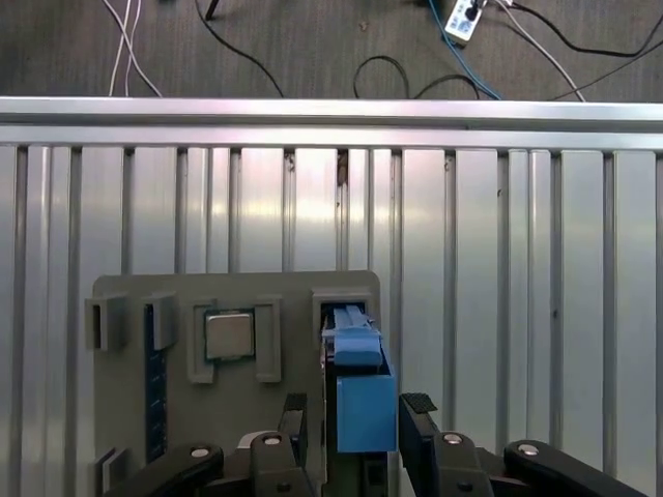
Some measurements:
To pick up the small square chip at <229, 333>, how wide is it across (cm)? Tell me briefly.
About 3.2 centimeters across.
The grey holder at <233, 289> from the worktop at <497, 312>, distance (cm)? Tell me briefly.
approx 19.5 centimeters
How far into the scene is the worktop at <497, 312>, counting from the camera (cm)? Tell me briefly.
Around 30.6 centimeters.
